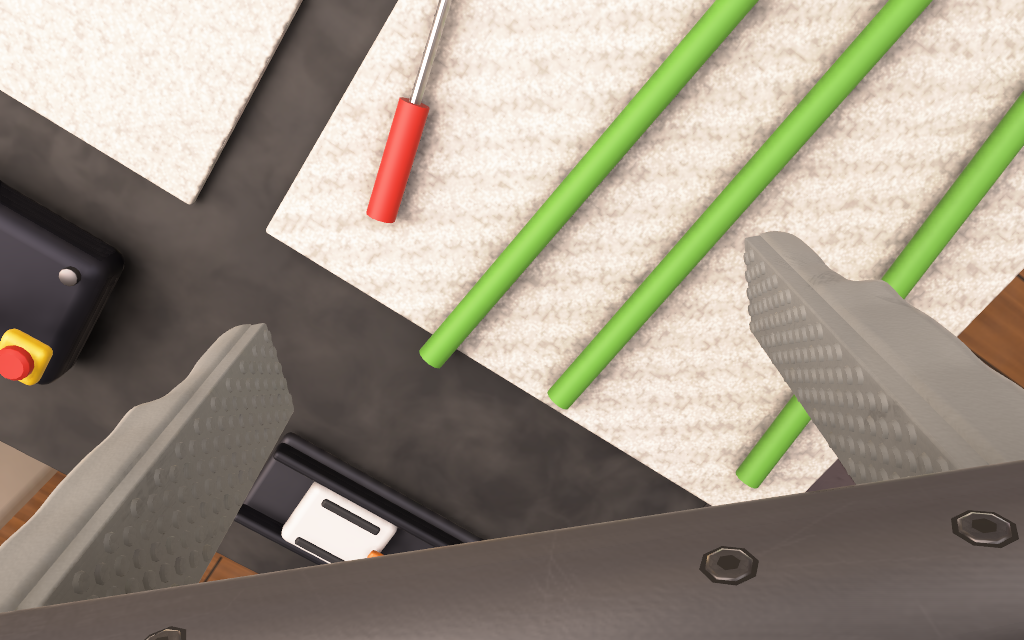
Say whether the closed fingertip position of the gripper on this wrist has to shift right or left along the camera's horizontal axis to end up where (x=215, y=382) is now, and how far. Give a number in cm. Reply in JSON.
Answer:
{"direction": "left", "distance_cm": 5.8}

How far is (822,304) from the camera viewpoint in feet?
0.45

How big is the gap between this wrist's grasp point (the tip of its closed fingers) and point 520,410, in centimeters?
30.5

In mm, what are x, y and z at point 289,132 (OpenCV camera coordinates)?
(-119, -100, 424)

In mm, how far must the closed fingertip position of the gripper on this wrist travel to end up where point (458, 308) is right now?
256

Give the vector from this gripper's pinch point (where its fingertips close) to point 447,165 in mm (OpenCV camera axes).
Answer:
(-34, -84, 236)

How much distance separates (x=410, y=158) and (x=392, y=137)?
1.4cm

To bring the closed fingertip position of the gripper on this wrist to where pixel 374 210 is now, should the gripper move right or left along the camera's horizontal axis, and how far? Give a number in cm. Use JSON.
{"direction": "left", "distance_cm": 7.1}

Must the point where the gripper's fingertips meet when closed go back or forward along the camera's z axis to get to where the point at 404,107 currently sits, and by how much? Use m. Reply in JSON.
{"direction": "forward", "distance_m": 0.210}

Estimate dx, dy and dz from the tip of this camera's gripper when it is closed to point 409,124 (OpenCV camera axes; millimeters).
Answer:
(-51, -100, 212)

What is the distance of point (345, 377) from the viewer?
1.569 ft

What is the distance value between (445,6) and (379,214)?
0.11 m

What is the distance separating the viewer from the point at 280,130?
1.389 ft

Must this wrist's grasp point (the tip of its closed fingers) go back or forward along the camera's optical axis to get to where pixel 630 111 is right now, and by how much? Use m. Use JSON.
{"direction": "forward", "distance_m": 0.211}

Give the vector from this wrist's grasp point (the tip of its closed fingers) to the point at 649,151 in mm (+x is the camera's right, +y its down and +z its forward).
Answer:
(73, -91, 231)

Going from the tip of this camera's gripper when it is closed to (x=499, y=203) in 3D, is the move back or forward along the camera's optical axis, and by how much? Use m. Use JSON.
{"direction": "forward", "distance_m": 0.243}

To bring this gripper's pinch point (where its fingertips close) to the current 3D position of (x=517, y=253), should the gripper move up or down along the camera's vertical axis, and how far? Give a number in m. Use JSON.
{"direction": "up", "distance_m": 0.037}

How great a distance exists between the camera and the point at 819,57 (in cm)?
39.8

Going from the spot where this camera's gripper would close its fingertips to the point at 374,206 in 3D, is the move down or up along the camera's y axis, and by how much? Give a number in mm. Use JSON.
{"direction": "up", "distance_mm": 61}
